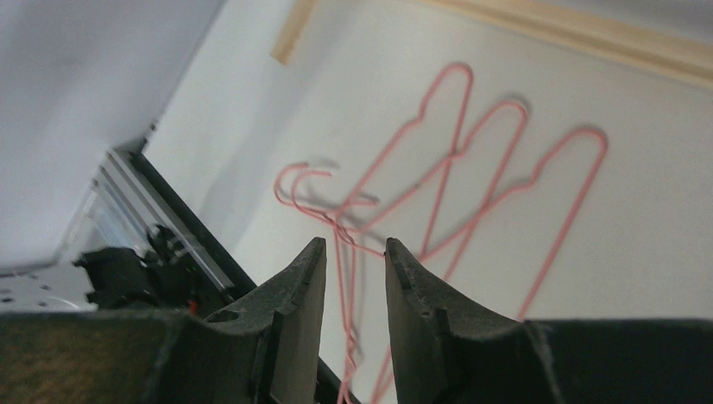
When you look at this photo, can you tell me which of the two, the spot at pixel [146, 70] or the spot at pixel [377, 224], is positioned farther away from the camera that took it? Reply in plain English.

Out of the spot at pixel [146, 70] and the spot at pixel [377, 224], the one further from the camera is the spot at pixel [146, 70].

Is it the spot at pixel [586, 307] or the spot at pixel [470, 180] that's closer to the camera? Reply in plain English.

Of the spot at pixel [586, 307] and the spot at pixel [470, 180], the camera is closer to the spot at pixel [586, 307].

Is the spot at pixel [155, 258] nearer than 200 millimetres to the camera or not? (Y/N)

N

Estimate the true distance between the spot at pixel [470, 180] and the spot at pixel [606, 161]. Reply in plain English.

distance from the spot at pixel [470, 180] to the spot at pixel [606, 161] is roughly 122 millimetres

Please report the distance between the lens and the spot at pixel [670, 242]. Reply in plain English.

From the lens, the spot at pixel [670, 242] is about 303 millimetres away.

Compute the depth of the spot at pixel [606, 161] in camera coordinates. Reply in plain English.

From where the picture was taken, the spot at pixel [606, 161] is about 327 millimetres away.

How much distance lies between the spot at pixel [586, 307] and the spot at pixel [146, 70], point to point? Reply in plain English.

The distance of the spot at pixel [586, 307] from the spot at pixel [146, 70] is about 716 millimetres.

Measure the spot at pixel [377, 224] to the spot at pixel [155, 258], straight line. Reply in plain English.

As the crow flies, the spot at pixel [377, 224] to the spot at pixel [155, 258] is 361 millimetres.

